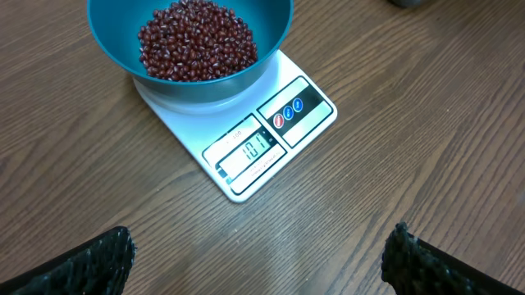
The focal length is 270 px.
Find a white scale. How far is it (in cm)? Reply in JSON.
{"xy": [243, 133], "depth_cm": 26.9}
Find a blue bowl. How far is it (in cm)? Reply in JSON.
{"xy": [117, 16], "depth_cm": 24.0}
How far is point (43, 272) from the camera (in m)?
0.061
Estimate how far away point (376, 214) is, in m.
0.273
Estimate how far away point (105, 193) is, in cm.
25.9
